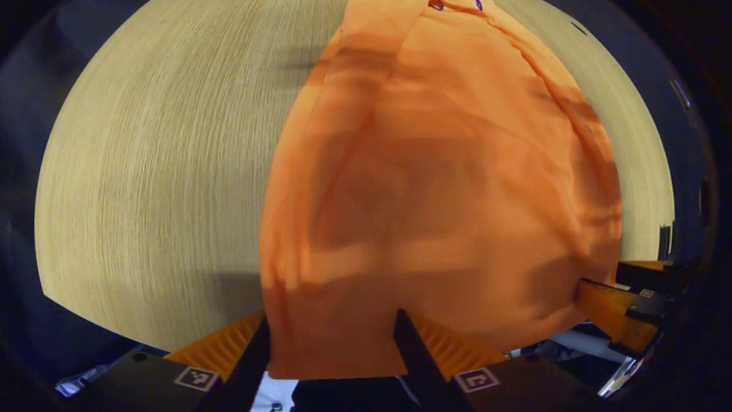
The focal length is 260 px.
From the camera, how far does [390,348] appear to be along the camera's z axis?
13.2cm

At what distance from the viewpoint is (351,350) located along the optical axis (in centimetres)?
12.8

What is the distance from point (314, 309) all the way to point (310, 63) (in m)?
0.194

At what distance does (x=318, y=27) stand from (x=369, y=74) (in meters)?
0.087

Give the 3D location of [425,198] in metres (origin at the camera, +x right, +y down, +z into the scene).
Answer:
(0.037, -0.006, 0.151)

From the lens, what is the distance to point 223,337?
0.288ft

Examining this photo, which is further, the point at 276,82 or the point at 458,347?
the point at 276,82

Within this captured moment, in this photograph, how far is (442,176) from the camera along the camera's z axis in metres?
0.155

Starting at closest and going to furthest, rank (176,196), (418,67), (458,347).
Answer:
1. (458,347)
2. (176,196)
3. (418,67)

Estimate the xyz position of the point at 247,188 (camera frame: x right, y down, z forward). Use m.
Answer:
(-0.074, -0.013, 0.145)

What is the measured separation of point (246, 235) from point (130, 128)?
6.49 inches

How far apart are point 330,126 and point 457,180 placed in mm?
89

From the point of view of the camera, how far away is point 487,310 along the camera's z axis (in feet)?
0.476

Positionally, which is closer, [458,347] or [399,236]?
[458,347]

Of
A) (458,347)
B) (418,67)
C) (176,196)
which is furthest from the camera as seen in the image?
(418,67)

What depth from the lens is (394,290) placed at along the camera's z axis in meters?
0.139

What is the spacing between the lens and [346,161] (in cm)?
14.7

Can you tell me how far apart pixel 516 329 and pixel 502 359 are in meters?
0.093

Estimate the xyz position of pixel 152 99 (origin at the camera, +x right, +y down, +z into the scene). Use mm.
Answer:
(-184, -112, 143)

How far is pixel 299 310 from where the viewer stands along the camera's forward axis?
0.418 feet

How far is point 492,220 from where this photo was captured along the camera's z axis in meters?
0.155

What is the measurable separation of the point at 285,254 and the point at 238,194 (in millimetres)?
54
